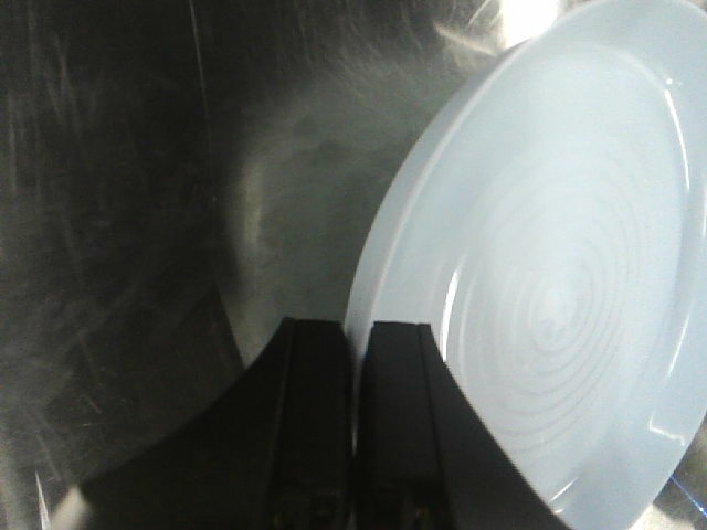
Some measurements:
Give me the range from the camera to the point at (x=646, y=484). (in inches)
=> 7.8 in
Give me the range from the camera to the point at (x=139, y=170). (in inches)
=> 5.9 in
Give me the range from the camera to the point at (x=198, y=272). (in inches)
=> 6.4 in
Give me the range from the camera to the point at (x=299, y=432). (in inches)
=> 3.0 in
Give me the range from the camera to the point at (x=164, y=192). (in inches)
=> 6.1 in
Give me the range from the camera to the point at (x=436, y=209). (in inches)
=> 4.9 in
